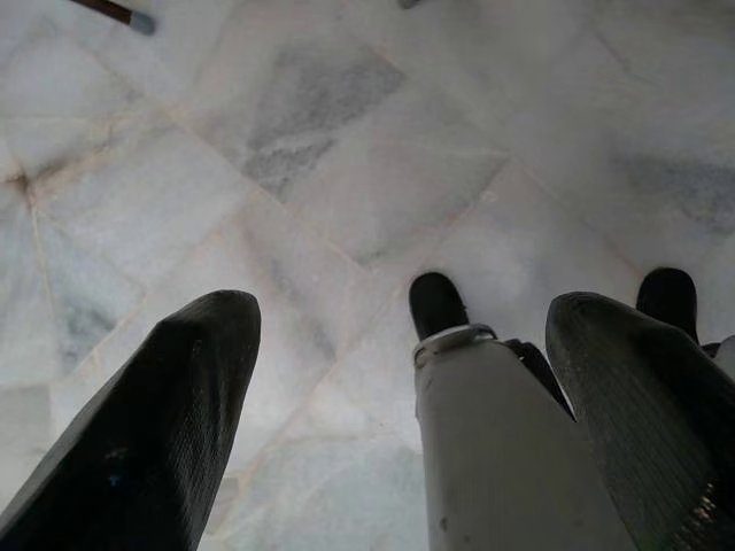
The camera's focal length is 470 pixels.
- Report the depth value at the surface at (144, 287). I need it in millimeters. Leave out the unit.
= 708
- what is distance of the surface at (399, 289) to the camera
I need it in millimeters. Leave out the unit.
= 668
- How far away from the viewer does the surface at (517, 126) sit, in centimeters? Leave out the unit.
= 64.7
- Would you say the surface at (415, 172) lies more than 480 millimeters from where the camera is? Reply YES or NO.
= YES
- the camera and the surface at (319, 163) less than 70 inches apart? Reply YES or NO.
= YES
